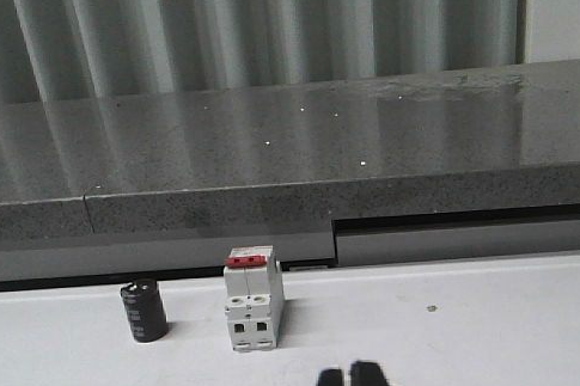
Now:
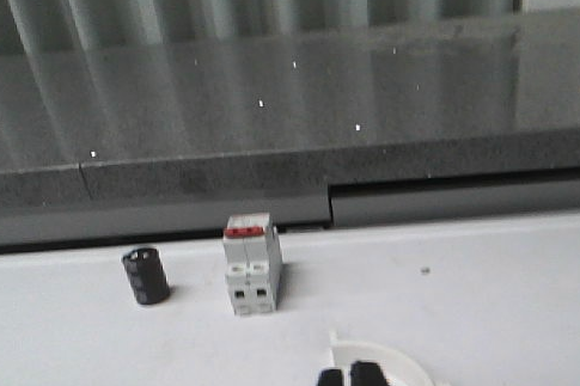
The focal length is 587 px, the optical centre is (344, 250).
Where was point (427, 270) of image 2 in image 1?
[434, 308]
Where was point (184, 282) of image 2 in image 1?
[183, 318]
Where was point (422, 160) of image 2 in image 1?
[428, 196]
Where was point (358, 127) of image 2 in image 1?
[363, 163]
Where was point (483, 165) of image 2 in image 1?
[490, 201]
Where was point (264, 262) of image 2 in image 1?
[266, 294]
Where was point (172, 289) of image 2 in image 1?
[171, 325]
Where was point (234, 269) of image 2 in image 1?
[235, 301]
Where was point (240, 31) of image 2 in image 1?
[251, 82]
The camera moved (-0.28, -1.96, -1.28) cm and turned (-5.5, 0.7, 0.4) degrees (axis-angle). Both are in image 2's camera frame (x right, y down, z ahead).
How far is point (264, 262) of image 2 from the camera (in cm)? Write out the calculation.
Same point in image 1: (266, 294)
Lens distortion: small
Without the rotation = (266, 294) rotated by (5.5, -0.7, -0.4) degrees = (259, 238)
Parallax in y = 238 - 262 = -24 px
Pixels from centre = 238 - 250 = -12 px
Depth = (focal length · move down - pixels from centre · move ahead) / parallax = (587 · (-1.96) - (-12) · (-1.28)) / (-24) = (-1150.52 - 15.36) / (-24) = -1165.88 / (-24) = 48.6 cm
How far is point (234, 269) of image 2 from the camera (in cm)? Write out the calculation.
Same point in image 1: (235, 301)
Lens distortion: small
Without the rotation = (235, 301) rotated by (5.5, -0.7, -0.4) degrees = (228, 245)
Parallax in y = 245 - 269 = -24 px
Pixels from centre = 245 - 250 = -5 px
Depth = (focal length · move down - pixels from centre · move ahead) / parallax = (587 · (-1.96) - (-5) · (-1.28)) / (-24) = (-1150.52 - 6.4) / (-24) = -1156.92 / (-24) = 48.2 cm
